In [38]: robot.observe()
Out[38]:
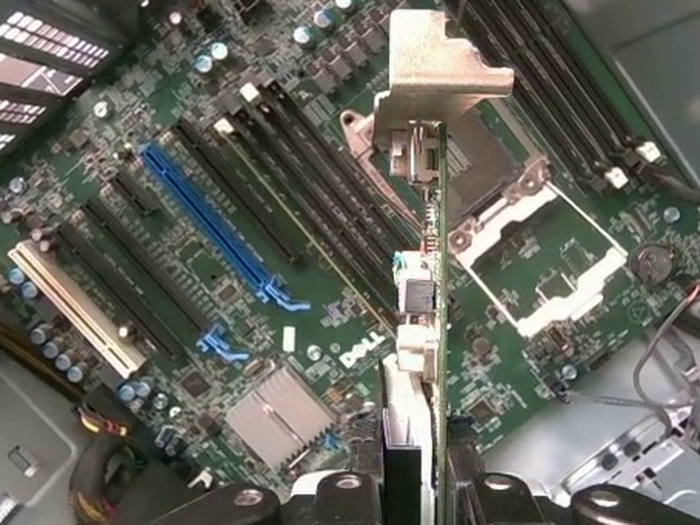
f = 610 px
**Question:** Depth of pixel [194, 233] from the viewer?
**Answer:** 0.318 m

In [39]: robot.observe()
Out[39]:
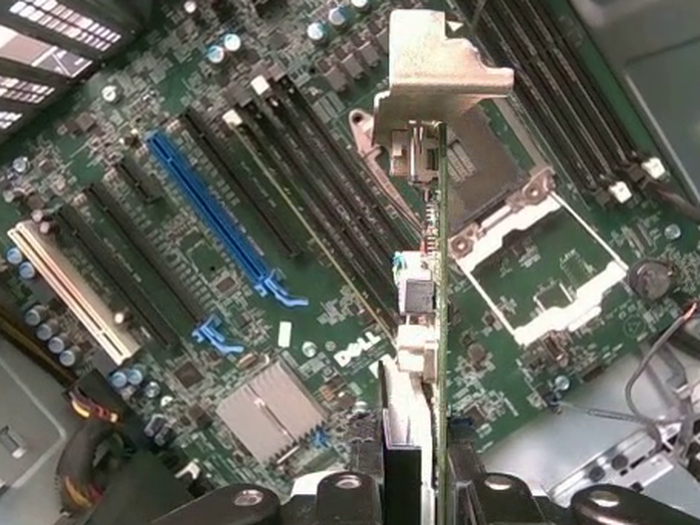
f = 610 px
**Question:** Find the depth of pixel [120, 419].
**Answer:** 0.296 m

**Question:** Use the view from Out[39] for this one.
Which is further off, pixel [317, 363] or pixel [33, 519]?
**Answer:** pixel [317, 363]

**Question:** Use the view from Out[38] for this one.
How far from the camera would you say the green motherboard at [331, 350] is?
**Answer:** 0.328 m

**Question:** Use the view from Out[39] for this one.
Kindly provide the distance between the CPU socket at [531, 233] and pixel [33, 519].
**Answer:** 0.268 m

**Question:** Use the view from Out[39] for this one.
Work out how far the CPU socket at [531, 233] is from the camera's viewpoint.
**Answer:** 0.318 m

